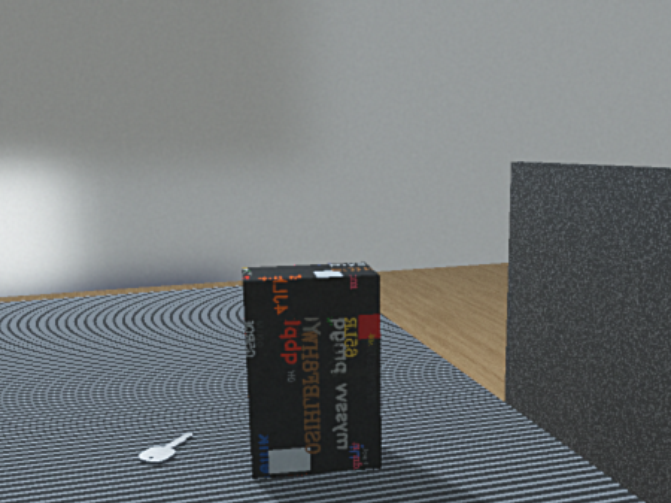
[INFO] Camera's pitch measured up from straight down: 81°
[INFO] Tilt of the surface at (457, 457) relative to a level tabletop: 0°
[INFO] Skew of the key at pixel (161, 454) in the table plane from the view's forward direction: 25°
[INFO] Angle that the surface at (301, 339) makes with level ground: 90°
